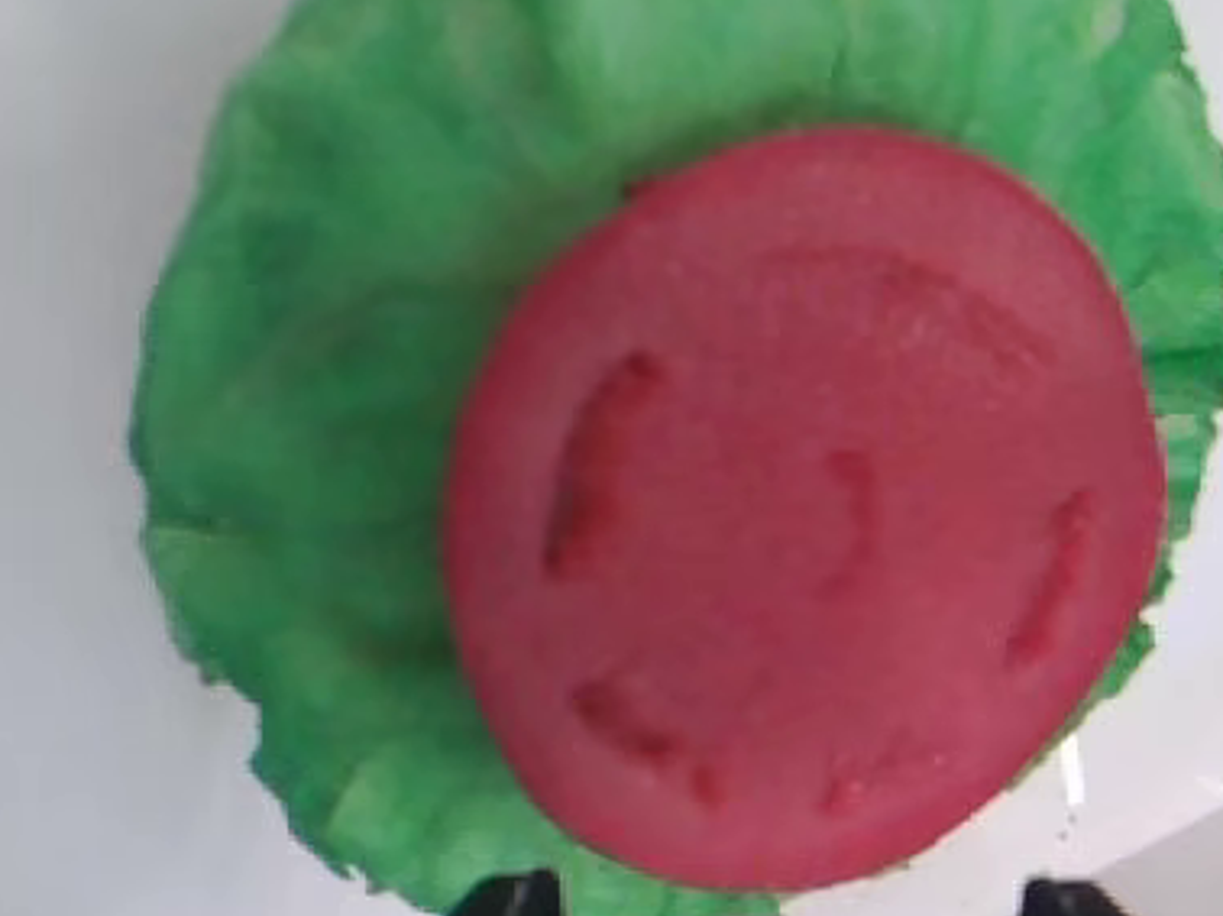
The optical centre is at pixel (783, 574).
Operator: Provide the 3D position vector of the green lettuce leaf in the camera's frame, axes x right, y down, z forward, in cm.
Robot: (-3.8, -2.5, 14.3)
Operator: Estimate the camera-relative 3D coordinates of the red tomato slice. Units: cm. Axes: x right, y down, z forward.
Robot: (0.3, -0.7, 15.7)
